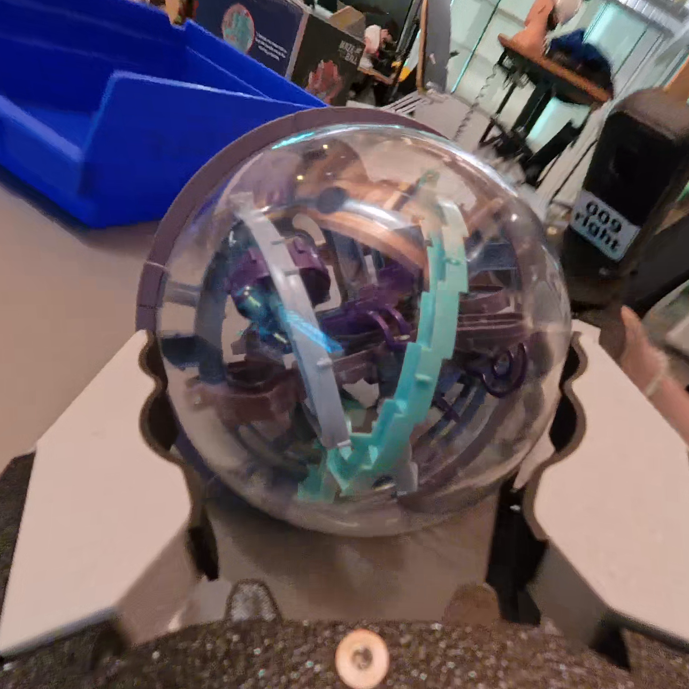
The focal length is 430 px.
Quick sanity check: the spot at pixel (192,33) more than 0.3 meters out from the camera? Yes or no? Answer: yes
